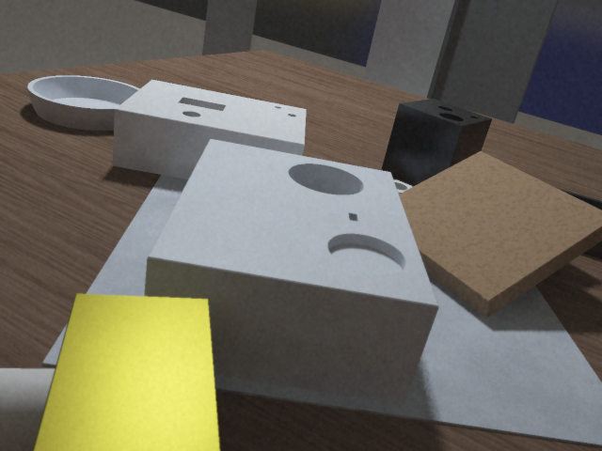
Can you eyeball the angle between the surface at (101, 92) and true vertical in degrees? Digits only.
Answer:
18
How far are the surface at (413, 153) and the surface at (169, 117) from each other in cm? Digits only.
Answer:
21.9
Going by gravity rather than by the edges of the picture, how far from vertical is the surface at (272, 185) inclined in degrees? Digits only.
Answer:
90
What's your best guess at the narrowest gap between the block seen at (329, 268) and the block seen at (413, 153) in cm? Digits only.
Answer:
12.9
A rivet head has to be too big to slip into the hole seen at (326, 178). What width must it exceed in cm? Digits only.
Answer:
4.8
